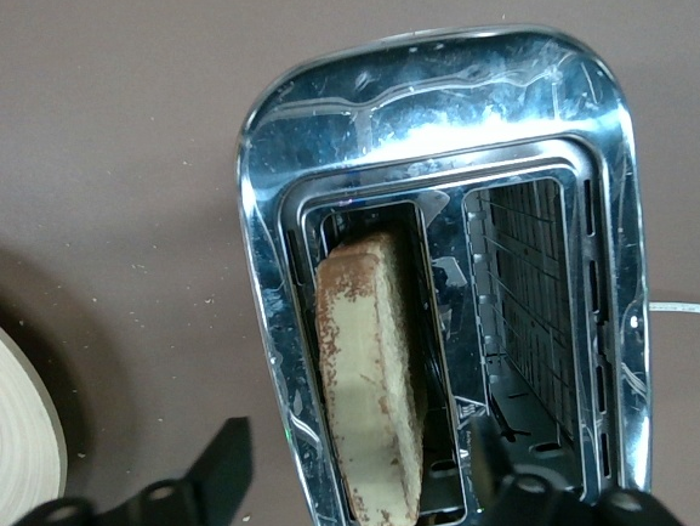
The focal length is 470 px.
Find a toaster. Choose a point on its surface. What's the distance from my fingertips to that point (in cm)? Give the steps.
Where the fingertips would meet: at (360, 433), depth: about 16.4 cm
Toaster: at (437, 113), depth: about 16.2 cm
Forward = object depth - fingertip depth = 16.2 - 16.4 = -0.2 cm
Right of the fingertips: about 2.7 cm
Down from the fingertips: about -11.1 cm
Straight-line distance = sqrt(forward^2 + right^2 + down^2) = sqrt((-0.2)^2 + 2.7^2 + (-11.1)^2) = 11.4 cm
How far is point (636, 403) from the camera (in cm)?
19.4
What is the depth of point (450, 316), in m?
0.181
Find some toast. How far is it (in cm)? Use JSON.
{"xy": [371, 380], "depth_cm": 13.9}
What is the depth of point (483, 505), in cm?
14.0
